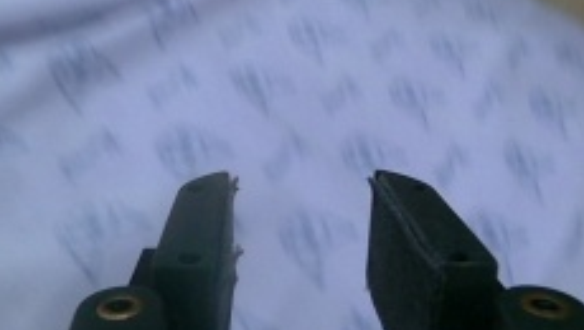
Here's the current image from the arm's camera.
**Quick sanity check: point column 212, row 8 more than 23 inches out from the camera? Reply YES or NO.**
NO

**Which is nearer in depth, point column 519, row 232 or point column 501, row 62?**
point column 519, row 232

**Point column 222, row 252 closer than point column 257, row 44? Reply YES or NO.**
YES

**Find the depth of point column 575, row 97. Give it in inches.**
12.5

